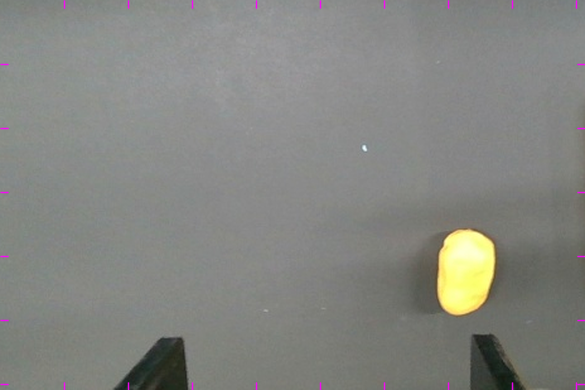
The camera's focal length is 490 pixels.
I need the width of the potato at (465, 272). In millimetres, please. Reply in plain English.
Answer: Looks like 61 millimeters.
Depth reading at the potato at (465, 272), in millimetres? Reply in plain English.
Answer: Its depth is about 510 millimeters.
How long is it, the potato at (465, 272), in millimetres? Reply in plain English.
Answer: close to 92 millimeters
